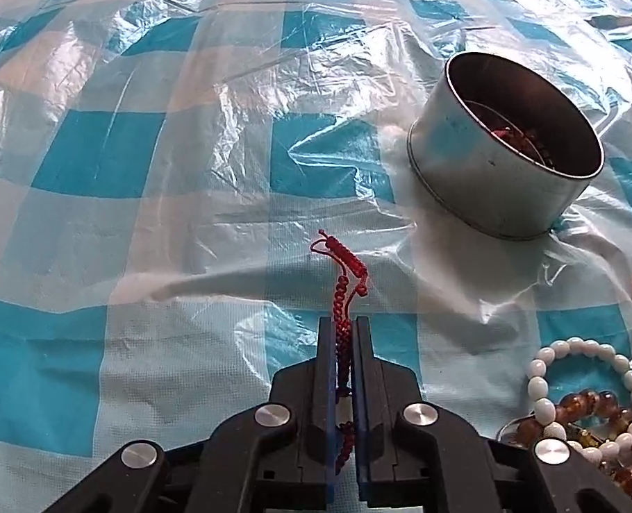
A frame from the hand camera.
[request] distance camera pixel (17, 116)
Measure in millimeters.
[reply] 169 mm
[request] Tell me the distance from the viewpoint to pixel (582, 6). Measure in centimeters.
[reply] 46.9 cm
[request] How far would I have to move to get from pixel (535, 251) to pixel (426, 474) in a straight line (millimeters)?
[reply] 158 mm
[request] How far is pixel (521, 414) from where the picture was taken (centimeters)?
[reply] 14.0 cm
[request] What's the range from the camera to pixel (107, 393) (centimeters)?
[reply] 12.1 cm
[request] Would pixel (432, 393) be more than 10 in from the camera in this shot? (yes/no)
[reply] no
